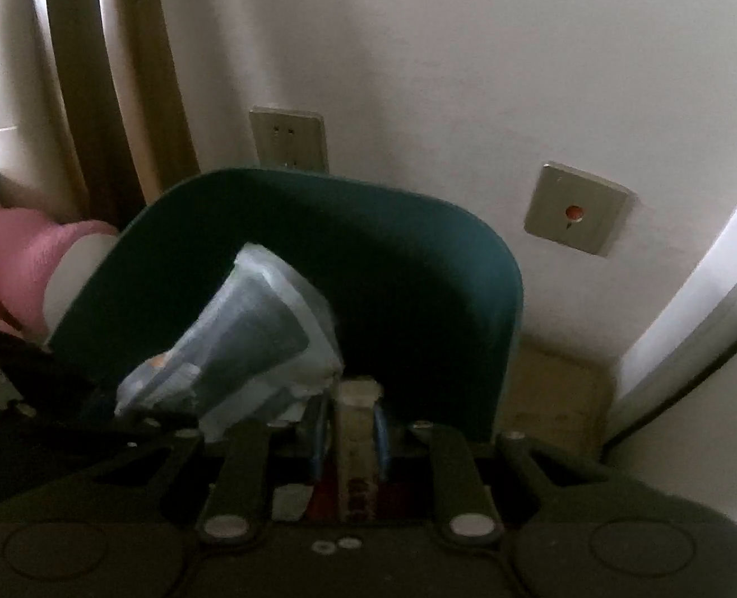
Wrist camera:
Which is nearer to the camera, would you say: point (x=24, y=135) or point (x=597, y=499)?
point (x=597, y=499)
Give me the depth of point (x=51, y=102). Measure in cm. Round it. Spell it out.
thirty-one centimetres
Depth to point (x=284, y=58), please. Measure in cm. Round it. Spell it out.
thirty-two centimetres
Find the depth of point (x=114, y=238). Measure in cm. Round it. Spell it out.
forty-one centimetres
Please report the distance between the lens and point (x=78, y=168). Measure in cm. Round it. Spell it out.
thirty-eight centimetres
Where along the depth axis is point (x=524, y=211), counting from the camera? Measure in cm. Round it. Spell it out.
thirty-six centimetres
